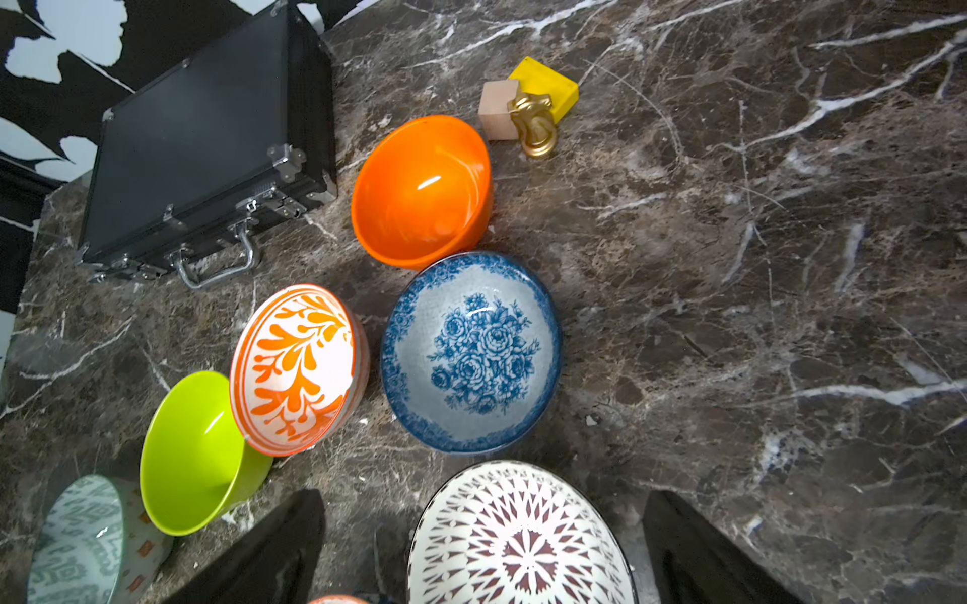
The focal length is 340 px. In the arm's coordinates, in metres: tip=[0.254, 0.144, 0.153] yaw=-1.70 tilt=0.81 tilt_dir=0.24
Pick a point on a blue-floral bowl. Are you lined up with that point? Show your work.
Blue-floral bowl: at (471, 338)
Where the gripper would land if lowered vertically: (558, 451)
Gap right in the picture ~ -0.058 m
Gap up in the picture ~ 0.073 m
Picture right, in the arm's axes = (cos(yaw), sin(yaw)) = (cos(-1.70), sin(-1.70)) = (-0.129, -0.992)
Picture up, in the arm's axes = (-sin(yaw), cos(yaw)) = (0.992, -0.129)
Move = gap right * picture right + gap up * picture up = -0.058 * (-0.129, -0.992) + 0.073 * (0.992, -0.129) = (0.080, 0.048) m
Target = tip + move = (0.254, 0.144) + (0.080, 0.048) = (0.334, 0.192) m
Length of the move = sqrt(0.080**2 + 0.048**2) = 0.093 m
Lined up (within 0.02 m)? 0.093 >= 0.02, so no
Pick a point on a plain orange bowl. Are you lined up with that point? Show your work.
Plain orange bowl: at (424, 187)
Where the gripper would land if lowered vertically: (558, 451)
Gap right in the picture ~ -0.093 m
Gap up in the picture ~ 0.192 m
Picture right, in the arm's axes = (cos(yaw), sin(yaw)) = (cos(-1.70), sin(-1.70)) = (-0.129, -0.992)
Picture up, in the arm's axes = (-sin(yaw), cos(yaw)) = (0.992, -0.129)
Move = gap right * picture right + gap up * picture up = -0.093 * (-0.129, -0.992) + 0.192 * (0.992, -0.129) = (0.202, 0.067) m
Target = tip + move = (0.254, 0.144) + (0.202, 0.067) = (0.456, 0.211) m
Length of the move = sqrt(0.202**2 + 0.067**2) = 0.213 m
Lined up (within 0.02 m)? 0.213 >= 0.02, so no
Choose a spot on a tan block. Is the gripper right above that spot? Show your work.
Tan block: at (498, 93)
Where the gripper would land if lowered vertically: (558, 451)
Gap right in the picture ~ -0.028 m
Gap up in the picture ~ 0.257 m
Picture right, in the arm's axes = (cos(yaw), sin(yaw)) = (cos(-1.70), sin(-1.70)) = (-0.129, -0.992)
Picture up, in the arm's axes = (-sin(yaw), cos(yaw)) = (0.992, -0.129)
Move = gap right * picture right + gap up * picture up = -0.028 * (-0.129, -0.992) + 0.257 * (0.992, -0.129) = (0.259, -0.005) m
Target = tip + move = (0.254, 0.144) + (0.259, -0.005) = (0.513, 0.139) m
Length of the move = sqrt(0.259**2 + (-0.005)**2) = 0.259 m
Lined up (within 0.02 m)? 0.259 >= 0.02, so no
